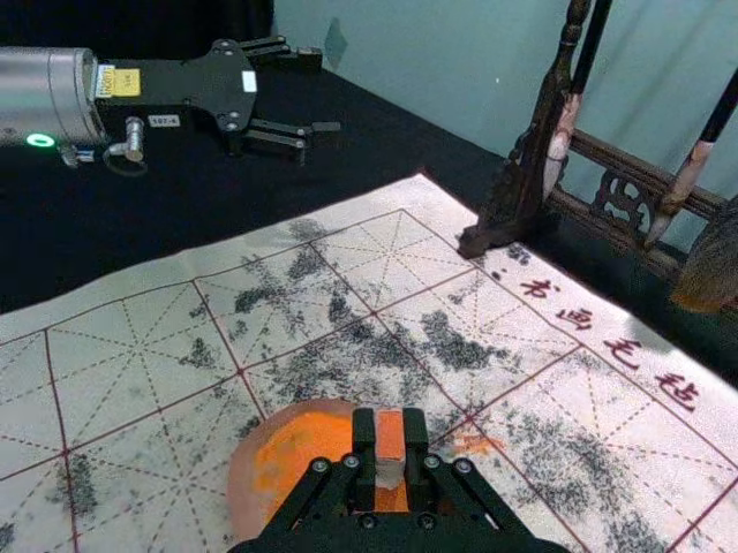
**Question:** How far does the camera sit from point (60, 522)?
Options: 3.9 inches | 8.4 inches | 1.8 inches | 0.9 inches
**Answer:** 8.4 inches

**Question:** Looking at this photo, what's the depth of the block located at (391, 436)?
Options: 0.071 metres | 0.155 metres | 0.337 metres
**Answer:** 0.155 metres

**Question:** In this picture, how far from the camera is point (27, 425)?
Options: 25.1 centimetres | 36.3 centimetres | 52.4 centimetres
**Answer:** 25.1 centimetres

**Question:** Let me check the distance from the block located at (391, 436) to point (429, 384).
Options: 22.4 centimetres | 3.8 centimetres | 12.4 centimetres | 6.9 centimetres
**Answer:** 12.4 centimetres

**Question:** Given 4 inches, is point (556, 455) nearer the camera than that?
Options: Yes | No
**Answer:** No

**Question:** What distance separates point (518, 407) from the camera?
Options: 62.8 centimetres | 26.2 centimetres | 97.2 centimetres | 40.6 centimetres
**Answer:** 26.2 centimetres

